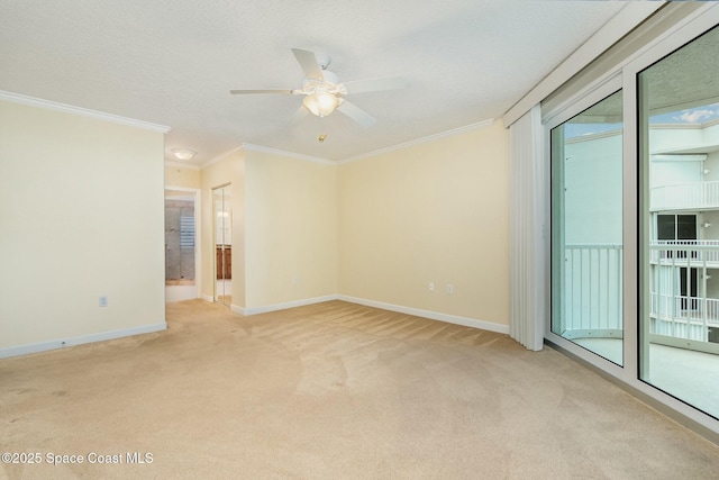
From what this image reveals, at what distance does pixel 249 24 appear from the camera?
2.11 metres

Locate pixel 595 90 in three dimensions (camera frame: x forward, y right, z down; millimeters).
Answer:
(2652, 2020, -1276)

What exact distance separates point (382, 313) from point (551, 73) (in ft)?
12.1

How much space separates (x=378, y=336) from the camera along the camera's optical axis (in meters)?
3.78

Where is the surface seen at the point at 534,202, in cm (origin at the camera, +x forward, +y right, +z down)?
(323, 182, -39)

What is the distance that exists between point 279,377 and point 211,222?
419 centimetres

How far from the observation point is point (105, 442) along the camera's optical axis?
1816mm

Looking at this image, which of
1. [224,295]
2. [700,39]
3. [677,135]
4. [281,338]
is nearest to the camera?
[700,39]

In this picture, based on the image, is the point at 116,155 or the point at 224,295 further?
the point at 224,295

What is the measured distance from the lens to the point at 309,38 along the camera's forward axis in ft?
7.45

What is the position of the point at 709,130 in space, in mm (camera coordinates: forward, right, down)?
(2244, 2529, -788)

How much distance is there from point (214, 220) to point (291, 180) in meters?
1.78

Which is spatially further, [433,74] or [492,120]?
[492,120]

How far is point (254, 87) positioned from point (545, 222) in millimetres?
3329

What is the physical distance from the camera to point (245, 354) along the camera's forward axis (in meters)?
3.23

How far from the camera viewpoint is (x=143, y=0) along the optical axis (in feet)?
6.22

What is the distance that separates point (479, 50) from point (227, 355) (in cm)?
361

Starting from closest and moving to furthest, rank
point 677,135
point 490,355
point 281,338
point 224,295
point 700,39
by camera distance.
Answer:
1. point 700,39
2. point 677,135
3. point 490,355
4. point 281,338
5. point 224,295

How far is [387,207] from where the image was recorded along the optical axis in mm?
5207

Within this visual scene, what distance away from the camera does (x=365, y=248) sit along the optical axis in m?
5.56

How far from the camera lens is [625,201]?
234cm

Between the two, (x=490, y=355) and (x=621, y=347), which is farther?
(x=490, y=355)

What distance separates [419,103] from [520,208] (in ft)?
5.27
